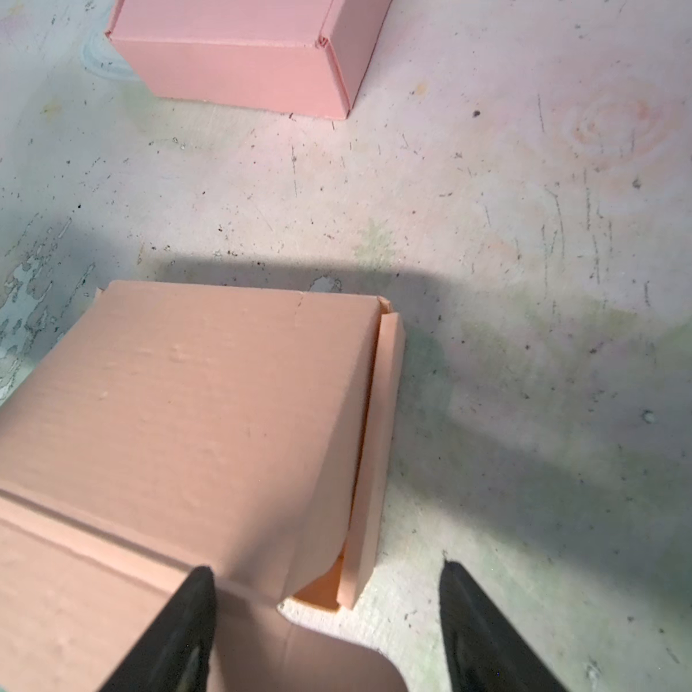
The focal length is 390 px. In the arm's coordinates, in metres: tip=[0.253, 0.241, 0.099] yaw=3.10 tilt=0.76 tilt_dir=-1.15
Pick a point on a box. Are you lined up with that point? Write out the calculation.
Box: pixel (280, 56)
Where the gripper would land if lowered straight down: (381, 533)
Error right in the image: about -0.038 m
Error up in the image: about 0.205 m
Image right, in the arm's axes = (cos(yaw), sin(yaw)) = (cos(3.10), sin(3.10)) = (-0.999, 0.042)
Image up, in the arm's axes = (-sin(yaw), cos(yaw)) = (-0.042, -0.999)
Move = error right * image right + error up * image up = -0.038 * (-0.999, 0.042) + 0.205 * (-0.042, -0.999) = (0.029, -0.206) m
Target = tip + move = (0.253, 0.241) + (0.029, -0.206) = (0.282, 0.035) m
Distance to move = sqrt(0.029^2 + (-0.206)^2) = 0.208 m
Lined up (within 0.02 m)? 0.208 >= 0.02, so no
